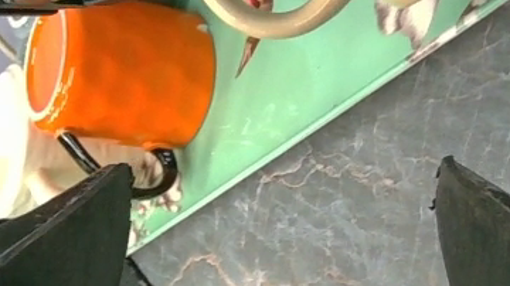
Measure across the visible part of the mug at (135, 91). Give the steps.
True size ≈ 11.1 cm
Edge pixels: (30, 37), (202, 125)
Size in pixels = √((202 − 30)² + (125 − 37)²) = 193 px
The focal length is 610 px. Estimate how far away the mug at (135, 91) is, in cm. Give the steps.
Depth = focal length × true size / size in pixels = 610 × 11.1 / 193 = 35.1 cm
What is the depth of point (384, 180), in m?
0.256
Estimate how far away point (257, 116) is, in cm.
32.3
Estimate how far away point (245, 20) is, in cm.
18.7
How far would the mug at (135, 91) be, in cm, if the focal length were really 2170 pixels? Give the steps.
Depth = focal length × true size / size in pixels = 2170 × 11.1 / 193 = 124.8 cm
